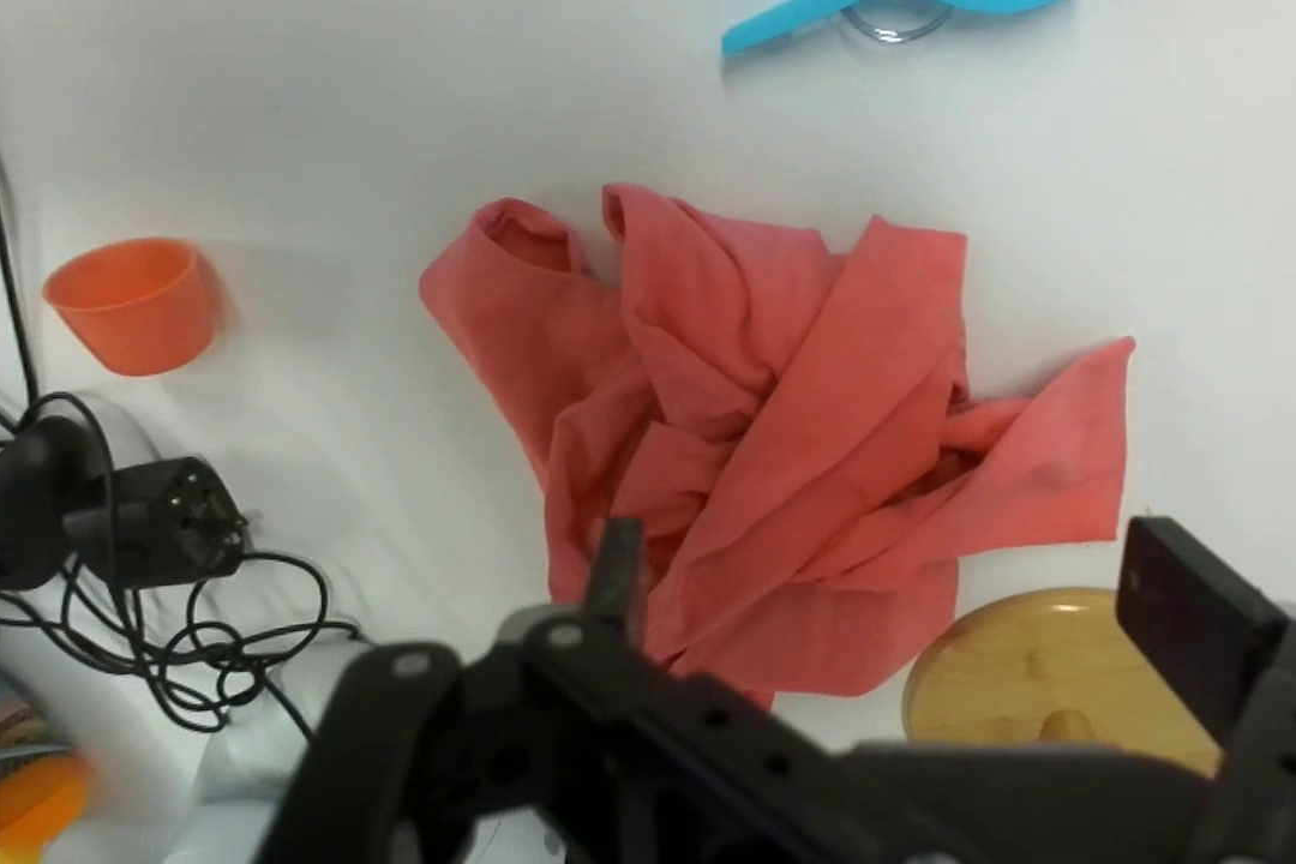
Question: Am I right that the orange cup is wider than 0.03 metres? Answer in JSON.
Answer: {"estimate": true}

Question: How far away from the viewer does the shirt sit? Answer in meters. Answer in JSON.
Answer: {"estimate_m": 0.327}

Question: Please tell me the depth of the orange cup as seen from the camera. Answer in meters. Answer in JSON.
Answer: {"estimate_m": 0.364}

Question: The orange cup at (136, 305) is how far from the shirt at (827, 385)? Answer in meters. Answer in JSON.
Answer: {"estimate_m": 0.285}

